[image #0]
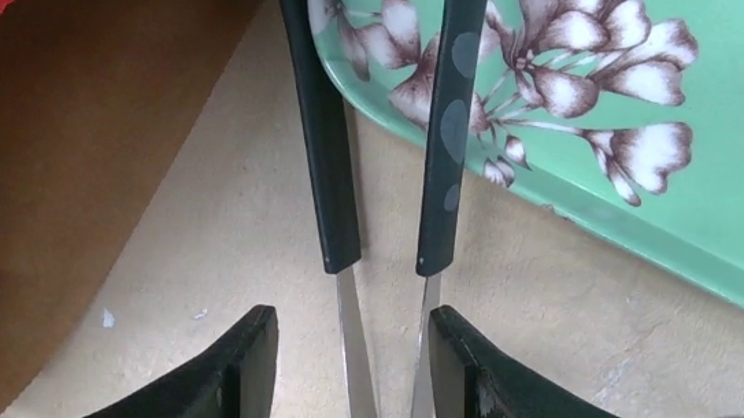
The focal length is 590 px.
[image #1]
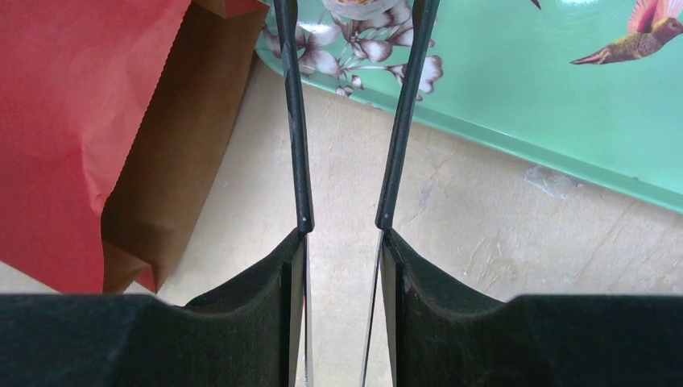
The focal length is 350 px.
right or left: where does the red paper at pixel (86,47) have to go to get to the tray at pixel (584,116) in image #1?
Right

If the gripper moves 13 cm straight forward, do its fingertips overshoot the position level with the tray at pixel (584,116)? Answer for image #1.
Yes

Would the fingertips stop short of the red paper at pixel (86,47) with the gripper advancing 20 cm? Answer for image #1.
No

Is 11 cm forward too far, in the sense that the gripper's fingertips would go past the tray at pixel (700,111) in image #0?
Yes

